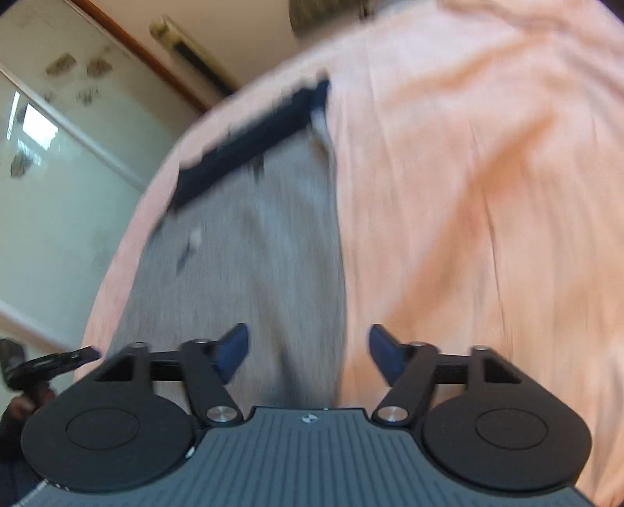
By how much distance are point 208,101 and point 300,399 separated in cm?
183.8

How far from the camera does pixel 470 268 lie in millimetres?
158

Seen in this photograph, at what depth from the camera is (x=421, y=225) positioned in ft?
0.647

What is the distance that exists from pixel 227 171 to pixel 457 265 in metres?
0.409

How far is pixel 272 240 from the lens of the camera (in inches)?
11.45

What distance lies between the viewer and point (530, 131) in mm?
165

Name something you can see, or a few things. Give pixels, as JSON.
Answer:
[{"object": "glass-panelled wall", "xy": [59, 176]}, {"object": "navy band", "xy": [250, 144]}]

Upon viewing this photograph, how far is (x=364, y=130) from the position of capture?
0.301 m

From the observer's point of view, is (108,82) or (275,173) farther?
(108,82)

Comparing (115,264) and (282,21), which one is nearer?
(115,264)

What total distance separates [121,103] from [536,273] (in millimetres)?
1659

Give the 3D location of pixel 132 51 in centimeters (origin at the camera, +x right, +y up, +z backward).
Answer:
(-104.1, 124.0, -114.4)

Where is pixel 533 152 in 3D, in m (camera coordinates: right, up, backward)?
(0.169, 0.081, -0.157)

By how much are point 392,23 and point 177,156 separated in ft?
2.448

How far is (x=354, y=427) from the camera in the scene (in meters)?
0.053

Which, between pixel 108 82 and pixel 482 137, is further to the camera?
pixel 108 82

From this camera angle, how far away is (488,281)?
0.148 metres

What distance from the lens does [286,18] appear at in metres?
1.085
